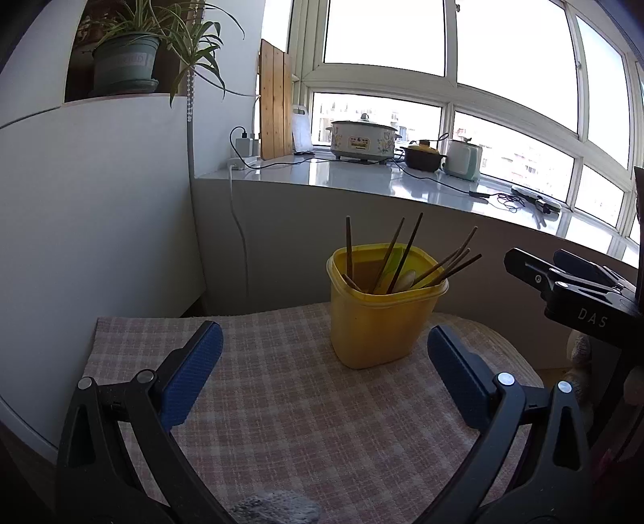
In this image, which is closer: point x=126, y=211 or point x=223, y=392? Point x=223, y=392
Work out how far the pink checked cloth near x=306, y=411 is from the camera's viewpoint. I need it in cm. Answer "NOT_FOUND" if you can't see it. Around 25.2 centimetres
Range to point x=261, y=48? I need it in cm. Around 57.3 centimetres
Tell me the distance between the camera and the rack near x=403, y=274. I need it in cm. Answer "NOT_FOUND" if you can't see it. NOT_FOUND
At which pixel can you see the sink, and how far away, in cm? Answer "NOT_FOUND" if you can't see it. NOT_FOUND
